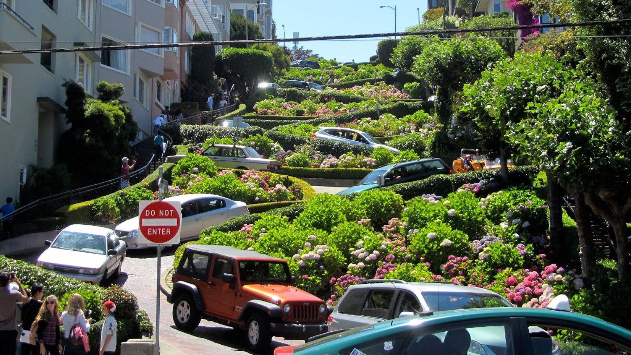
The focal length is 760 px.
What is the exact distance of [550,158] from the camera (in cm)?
1366

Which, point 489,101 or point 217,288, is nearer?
point 217,288

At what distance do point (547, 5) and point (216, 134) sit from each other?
76.9 feet

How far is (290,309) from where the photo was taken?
507 inches

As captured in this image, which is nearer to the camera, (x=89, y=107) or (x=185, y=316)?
(x=185, y=316)

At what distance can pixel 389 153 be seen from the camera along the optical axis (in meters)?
35.4

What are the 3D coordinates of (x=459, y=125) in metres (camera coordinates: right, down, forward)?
(5.00, -1.80, 26.44)

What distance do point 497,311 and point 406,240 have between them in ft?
44.0

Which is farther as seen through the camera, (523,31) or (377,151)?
(523,31)

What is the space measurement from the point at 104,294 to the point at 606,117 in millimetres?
9332

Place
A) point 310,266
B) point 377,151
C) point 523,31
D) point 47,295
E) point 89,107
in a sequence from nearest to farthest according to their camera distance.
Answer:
point 47,295
point 310,266
point 89,107
point 377,151
point 523,31

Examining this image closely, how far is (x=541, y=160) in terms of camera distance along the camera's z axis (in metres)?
13.8

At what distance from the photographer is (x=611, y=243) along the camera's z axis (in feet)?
56.1

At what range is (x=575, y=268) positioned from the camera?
16248 mm

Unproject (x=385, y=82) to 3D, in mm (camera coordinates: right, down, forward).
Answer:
(7060, -9489, 76466)

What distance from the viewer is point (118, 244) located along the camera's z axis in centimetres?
1920

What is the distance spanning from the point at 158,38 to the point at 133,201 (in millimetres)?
20133

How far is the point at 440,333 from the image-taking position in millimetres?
5322

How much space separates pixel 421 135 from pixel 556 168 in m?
26.7

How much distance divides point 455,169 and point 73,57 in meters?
16.5

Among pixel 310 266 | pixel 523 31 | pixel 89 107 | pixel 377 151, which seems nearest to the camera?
pixel 310 266

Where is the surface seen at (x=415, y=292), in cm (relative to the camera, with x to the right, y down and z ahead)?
(127, 147, 974)

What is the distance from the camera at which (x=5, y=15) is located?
22.6 meters
